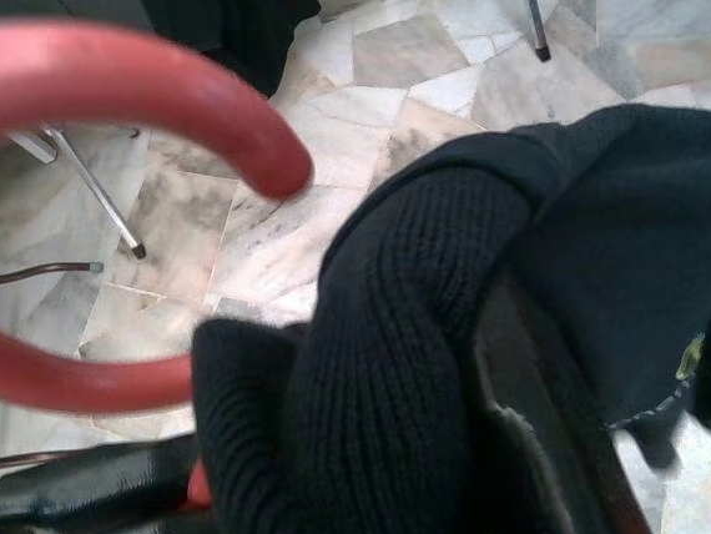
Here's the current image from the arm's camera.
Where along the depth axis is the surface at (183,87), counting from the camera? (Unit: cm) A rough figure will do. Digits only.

9

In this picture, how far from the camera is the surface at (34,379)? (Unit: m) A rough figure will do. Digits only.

0.12

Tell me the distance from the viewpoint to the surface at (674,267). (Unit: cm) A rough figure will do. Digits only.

11

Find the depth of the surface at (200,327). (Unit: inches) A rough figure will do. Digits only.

3

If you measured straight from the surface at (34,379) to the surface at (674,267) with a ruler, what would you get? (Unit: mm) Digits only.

145

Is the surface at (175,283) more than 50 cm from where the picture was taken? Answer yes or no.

Yes

